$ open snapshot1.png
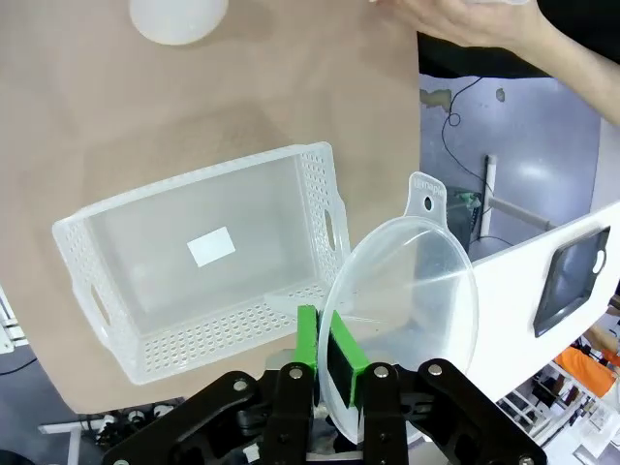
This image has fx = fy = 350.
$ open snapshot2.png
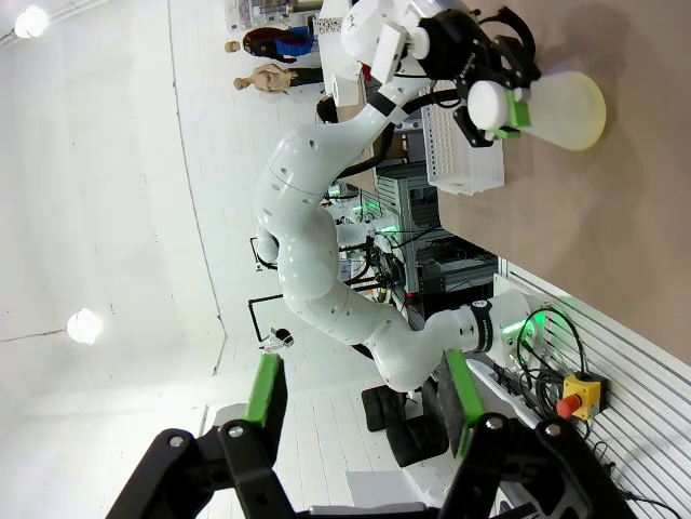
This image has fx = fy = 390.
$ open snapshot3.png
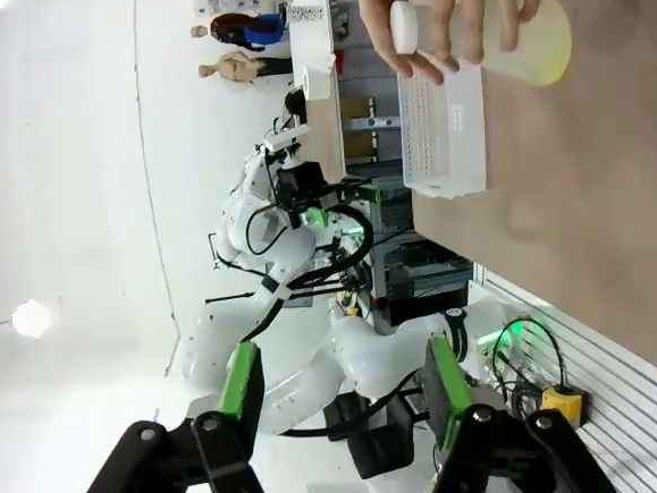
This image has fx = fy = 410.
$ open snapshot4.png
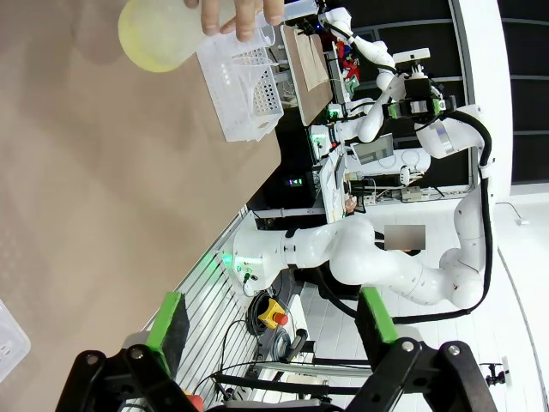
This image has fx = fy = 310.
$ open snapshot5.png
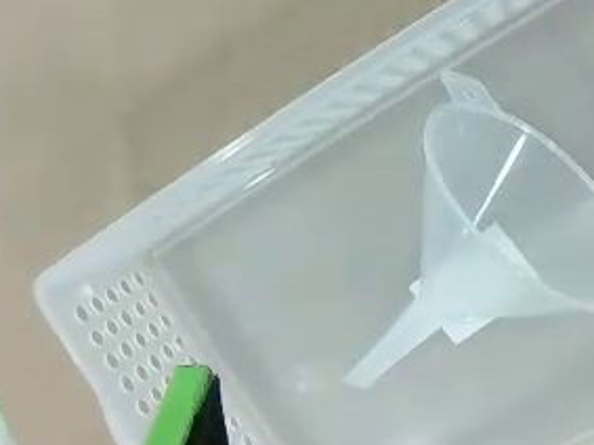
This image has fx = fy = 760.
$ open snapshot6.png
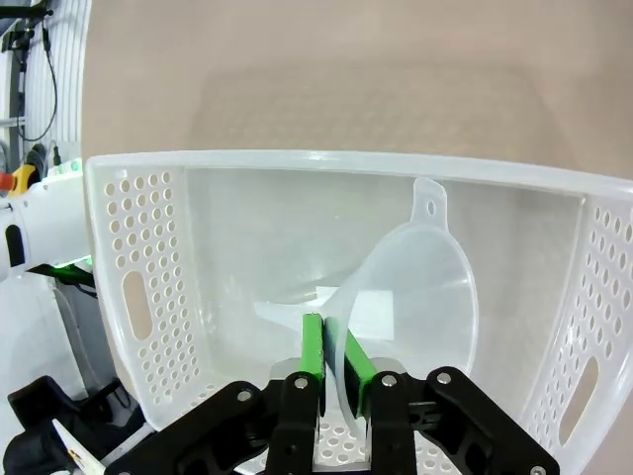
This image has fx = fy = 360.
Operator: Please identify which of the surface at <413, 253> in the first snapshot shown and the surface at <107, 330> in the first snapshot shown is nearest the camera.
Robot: The surface at <413, 253> in the first snapshot shown.
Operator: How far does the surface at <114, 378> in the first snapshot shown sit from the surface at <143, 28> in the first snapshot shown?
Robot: 0.451 meters.
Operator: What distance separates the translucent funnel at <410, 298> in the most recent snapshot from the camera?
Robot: 0.209 meters.
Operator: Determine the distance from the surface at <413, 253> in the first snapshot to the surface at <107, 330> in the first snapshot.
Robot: 0.320 meters.
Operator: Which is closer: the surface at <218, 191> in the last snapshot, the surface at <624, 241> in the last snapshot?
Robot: The surface at <624, 241> in the last snapshot.
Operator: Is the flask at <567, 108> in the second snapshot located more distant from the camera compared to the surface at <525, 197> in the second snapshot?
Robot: No.
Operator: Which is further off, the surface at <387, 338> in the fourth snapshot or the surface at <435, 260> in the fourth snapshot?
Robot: The surface at <435, 260> in the fourth snapshot.
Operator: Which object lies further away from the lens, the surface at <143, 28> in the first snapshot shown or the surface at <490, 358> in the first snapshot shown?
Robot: The surface at <490, 358> in the first snapshot shown.
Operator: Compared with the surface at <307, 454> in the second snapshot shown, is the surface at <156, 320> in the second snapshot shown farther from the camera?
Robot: Yes.
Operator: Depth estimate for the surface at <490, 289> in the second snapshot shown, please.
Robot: 2.400 meters.
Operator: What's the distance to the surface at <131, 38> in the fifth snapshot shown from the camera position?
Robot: 0.356 meters.
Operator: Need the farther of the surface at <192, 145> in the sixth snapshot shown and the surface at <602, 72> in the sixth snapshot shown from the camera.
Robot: The surface at <192, 145> in the sixth snapshot shown.
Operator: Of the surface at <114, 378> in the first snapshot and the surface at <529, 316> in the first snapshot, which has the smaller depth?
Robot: The surface at <114, 378> in the first snapshot.
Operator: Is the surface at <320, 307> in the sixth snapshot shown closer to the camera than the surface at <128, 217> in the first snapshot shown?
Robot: Yes.
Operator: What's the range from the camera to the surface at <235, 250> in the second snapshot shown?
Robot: 4.636 meters.
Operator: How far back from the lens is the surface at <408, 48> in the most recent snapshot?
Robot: 0.169 meters.
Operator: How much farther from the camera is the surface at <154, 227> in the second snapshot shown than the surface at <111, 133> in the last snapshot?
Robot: 4.056 meters.
